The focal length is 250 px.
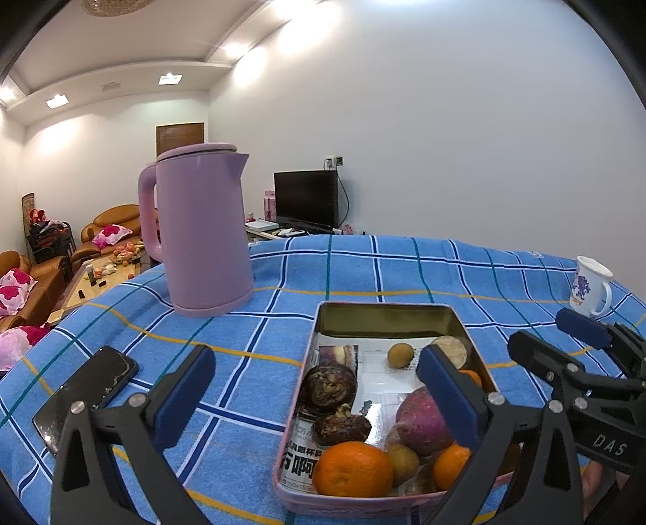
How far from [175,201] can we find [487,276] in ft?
1.649

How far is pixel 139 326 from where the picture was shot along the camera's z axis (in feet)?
0.880

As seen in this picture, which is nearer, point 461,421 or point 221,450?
point 461,421

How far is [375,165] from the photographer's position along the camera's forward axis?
1.546 meters

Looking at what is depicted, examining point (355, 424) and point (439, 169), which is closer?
point (355, 424)

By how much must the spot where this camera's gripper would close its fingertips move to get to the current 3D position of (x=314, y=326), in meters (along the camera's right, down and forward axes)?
(-0.001, 0.010, 0.088)

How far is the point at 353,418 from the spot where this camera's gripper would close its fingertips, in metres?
0.062

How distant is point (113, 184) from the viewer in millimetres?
2683

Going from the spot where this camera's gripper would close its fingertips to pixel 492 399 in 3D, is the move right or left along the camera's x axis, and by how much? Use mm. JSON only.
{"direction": "right", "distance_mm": 59}

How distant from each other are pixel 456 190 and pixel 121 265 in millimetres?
2318

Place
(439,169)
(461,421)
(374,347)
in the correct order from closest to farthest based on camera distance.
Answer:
(461,421) → (374,347) → (439,169)

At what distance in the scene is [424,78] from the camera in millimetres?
1045

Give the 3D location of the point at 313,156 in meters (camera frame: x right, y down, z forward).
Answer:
(-0.018, -1.022, 1.935)

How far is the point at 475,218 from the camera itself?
3.763ft

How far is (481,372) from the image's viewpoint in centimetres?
15.5

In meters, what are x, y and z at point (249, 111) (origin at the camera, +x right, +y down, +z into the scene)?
(-0.818, -2.022, 2.458)

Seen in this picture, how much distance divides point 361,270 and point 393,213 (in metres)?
1.317

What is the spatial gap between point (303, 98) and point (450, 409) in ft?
7.882

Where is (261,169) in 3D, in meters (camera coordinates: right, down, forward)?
(-0.616, -1.205, 2.556)

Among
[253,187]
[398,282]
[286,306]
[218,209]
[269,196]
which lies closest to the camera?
[218,209]

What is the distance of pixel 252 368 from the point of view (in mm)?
224

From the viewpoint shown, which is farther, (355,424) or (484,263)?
(484,263)

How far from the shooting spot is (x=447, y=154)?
1149mm

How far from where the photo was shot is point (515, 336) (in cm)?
10.7

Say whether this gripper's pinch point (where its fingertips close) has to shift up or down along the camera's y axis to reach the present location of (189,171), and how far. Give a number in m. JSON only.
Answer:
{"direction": "up", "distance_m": 0.159}

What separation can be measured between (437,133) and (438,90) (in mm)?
291

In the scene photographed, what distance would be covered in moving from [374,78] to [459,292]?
5.576ft
